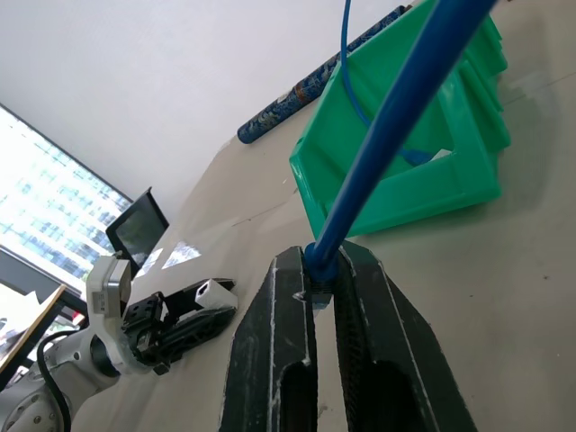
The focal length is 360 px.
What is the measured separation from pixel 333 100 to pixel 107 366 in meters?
0.299

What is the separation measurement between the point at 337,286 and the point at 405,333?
22mm

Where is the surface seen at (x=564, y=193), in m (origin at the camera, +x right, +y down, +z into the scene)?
(0.132, -0.010, 0.164)

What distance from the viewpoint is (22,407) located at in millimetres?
271

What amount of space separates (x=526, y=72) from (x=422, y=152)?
0.278ft

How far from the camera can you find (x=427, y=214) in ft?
0.665

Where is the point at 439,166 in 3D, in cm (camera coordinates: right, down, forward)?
(8.4, -2.7, 19.0)

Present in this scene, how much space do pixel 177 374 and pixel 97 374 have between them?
0.070 meters

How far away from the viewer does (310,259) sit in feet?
0.272

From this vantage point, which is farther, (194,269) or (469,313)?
(194,269)

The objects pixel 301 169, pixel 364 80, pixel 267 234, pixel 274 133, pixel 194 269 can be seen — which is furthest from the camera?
pixel 274 133

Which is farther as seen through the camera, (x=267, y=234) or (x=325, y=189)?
(x=267, y=234)

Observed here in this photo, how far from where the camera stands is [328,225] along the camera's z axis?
7.4 centimetres

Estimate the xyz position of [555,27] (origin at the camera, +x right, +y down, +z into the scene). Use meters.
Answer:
(0.193, -0.133, 0.249)

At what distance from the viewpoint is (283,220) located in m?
0.371

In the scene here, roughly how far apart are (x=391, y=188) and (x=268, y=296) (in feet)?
0.528

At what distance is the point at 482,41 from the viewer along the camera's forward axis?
0.781 ft

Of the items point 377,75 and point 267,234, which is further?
point 267,234

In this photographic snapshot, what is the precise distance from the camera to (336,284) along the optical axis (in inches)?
3.29

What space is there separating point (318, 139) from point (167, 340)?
0.216 metres

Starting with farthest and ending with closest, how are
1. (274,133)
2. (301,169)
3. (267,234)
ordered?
1. (274,133)
2. (267,234)
3. (301,169)

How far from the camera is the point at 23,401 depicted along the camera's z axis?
10.86 inches

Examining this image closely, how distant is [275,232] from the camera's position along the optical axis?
367 mm
